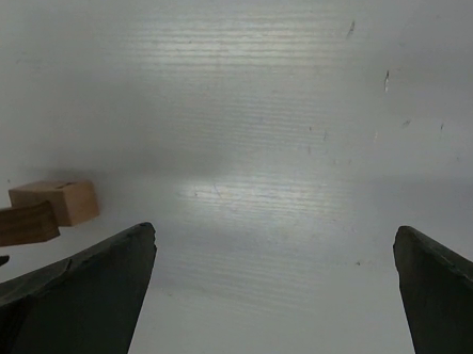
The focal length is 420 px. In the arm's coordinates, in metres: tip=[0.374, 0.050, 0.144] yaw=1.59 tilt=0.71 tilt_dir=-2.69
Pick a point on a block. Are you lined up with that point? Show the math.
Block: at (19, 224)
Where the gripper would land if lowered vertically: (351, 164)
Error right in the image: about -0.244 m
Error up in the image: about -0.054 m
Image right, in the arm's axes = (cos(yaw), sin(yaw)) = (cos(1.59), sin(1.59)) = (-0.019, 1.000)
Image up, in the arm's axes = (-sin(yaw), cos(yaw)) = (-1.000, -0.019)
Move = error right * image right + error up * image up = -0.244 * (-0.019, 1.000) + (-0.054) * (-1.000, -0.019) = (0.059, -0.243) m
Target = tip + move = (0.374, 0.050) + (0.059, -0.243) = (0.433, -0.193) m
Length of the move = sqrt(0.059^2 + (-0.243)^2) = 0.250 m
Lined up (within 0.02 m)? 0.250 >= 0.02, so no
